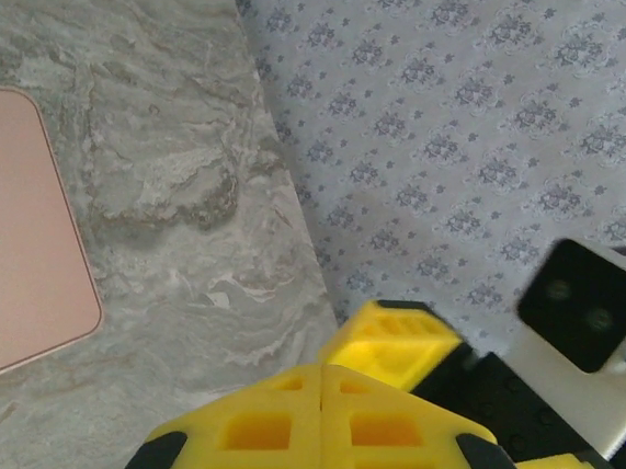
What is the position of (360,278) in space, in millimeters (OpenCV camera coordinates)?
(78, 73, 714)

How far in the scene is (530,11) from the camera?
531mm

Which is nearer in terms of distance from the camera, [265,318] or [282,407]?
[282,407]

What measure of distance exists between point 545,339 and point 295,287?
514mm

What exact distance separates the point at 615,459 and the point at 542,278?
8.4 centimetres

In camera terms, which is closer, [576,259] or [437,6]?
[576,259]

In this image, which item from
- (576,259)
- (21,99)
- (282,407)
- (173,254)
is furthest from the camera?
(173,254)

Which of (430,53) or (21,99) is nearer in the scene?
(21,99)

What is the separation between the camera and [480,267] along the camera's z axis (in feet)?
2.04

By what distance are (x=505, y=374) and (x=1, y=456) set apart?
353 mm

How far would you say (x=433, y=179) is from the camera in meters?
0.63

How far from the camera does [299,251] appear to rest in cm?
67.7

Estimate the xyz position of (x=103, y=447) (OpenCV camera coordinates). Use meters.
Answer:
(-0.182, 0.185, 0.370)

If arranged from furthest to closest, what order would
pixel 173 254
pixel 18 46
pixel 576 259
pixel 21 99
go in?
pixel 173 254, pixel 18 46, pixel 21 99, pixel 576 259

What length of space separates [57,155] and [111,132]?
6.8 cm

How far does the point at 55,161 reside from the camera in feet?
0.99

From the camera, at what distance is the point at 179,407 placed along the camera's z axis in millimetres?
440

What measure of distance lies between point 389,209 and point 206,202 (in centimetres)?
28.4

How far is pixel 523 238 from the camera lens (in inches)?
23.30

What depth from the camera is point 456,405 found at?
15.1 centimetres

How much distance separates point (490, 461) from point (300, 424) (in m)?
0.03

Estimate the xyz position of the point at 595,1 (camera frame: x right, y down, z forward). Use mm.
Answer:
(336, -276, 505)

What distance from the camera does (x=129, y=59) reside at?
48.2 centimetres
